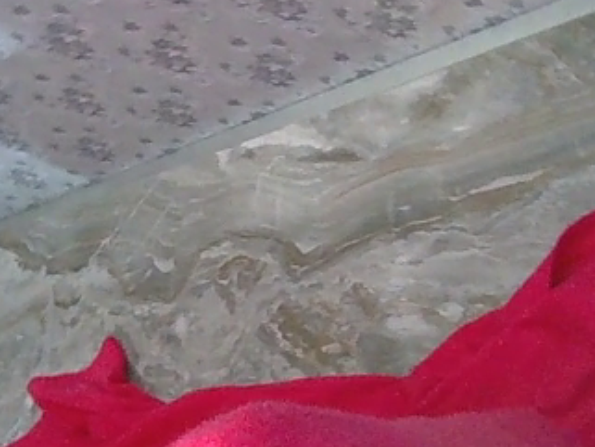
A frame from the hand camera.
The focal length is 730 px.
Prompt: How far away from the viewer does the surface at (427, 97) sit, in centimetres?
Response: 56 cm.

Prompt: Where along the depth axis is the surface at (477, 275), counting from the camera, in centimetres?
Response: 48 cm.

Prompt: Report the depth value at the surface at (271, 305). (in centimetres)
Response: 57 cm.

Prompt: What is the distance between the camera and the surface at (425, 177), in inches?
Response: 21 in.

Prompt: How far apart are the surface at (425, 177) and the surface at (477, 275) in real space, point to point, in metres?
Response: 0.09 m.

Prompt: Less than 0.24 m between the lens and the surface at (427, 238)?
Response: Nope.

